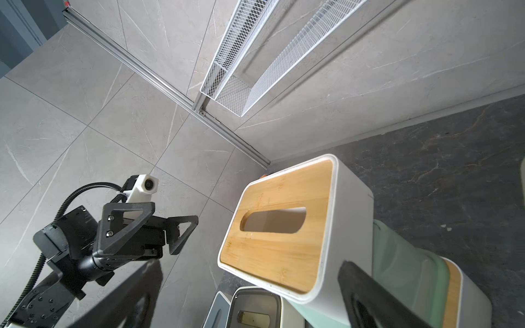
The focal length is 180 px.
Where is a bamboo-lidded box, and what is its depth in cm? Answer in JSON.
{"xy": [305, 201], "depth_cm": 17.8}
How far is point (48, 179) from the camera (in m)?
0.58
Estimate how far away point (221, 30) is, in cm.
46.4
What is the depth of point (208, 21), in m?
0.46
